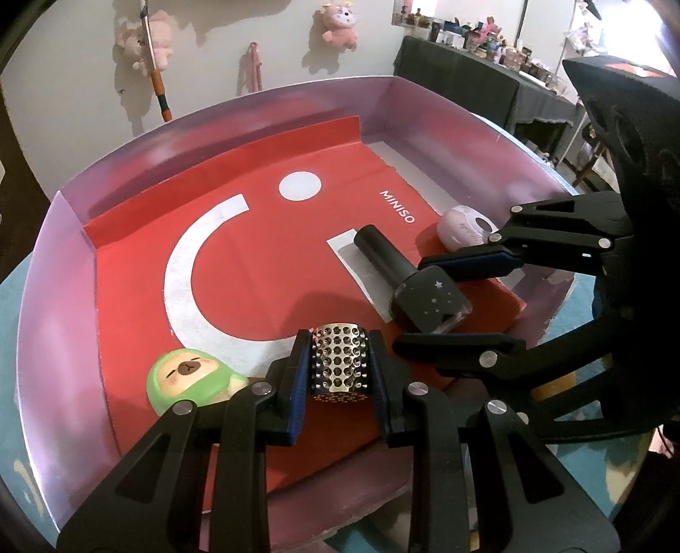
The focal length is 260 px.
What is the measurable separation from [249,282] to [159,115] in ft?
3.485

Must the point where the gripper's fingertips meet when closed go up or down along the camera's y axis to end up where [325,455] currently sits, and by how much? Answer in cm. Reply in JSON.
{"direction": "down", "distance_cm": 4.8}

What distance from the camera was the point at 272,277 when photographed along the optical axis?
150 millimetres

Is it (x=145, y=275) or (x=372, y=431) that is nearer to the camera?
(x=372, y=431)

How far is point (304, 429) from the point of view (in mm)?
104

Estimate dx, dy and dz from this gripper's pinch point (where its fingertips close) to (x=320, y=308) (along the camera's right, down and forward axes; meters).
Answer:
(-0.009, -0.015, 0.010)

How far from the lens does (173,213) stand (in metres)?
0.171

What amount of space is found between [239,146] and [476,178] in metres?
0.191

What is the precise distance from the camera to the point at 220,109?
0.495 feet

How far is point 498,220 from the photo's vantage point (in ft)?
0.603

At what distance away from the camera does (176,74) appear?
2.042 feet

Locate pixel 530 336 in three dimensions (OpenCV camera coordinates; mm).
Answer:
(98, 33, 105)

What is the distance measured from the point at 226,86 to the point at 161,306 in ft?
3.473

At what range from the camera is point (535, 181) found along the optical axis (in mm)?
138

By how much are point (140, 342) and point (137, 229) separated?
0.314 ft

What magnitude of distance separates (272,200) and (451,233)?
125 millimetres

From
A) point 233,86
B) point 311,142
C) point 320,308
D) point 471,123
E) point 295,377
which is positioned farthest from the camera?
point 233,86

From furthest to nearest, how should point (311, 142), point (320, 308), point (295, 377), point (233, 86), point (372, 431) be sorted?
point (233, 86) > point (311, 142) > point (320, 308) > point (372, 431) > point (295, 377)

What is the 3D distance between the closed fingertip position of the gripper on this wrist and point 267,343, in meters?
0.036

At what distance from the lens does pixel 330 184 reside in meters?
0.194

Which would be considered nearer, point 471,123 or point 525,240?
point 525,240

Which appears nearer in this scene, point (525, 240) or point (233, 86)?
point (525, 240)

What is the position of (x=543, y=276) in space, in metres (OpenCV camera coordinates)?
(0.159, 0.004, 0.157)

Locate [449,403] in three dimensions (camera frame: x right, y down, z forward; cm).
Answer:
(3.3, 3.9, 6.6)

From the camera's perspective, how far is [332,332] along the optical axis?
10.8 centimetres

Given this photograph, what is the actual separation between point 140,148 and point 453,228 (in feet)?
0.725

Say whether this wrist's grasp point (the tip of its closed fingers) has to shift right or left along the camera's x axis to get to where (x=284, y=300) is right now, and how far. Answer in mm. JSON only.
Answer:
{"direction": "left", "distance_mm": 29}
